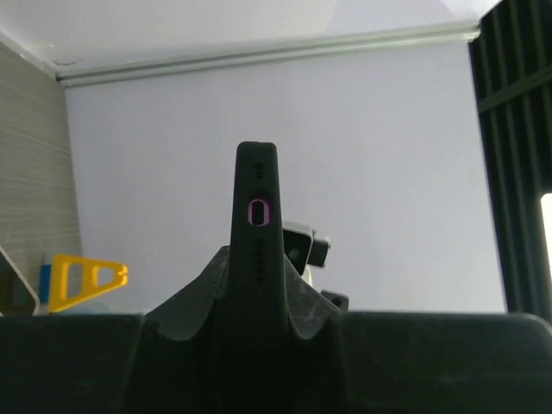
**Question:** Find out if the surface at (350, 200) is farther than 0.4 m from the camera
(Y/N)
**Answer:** Y

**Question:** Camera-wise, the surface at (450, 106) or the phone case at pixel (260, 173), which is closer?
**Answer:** phone case at pixel (260, 173)

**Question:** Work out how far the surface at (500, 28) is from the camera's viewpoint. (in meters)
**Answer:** 2.412

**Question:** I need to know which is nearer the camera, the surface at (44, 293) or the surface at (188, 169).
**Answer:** surface at (44, 293)

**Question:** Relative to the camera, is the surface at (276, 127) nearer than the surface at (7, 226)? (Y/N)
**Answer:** N

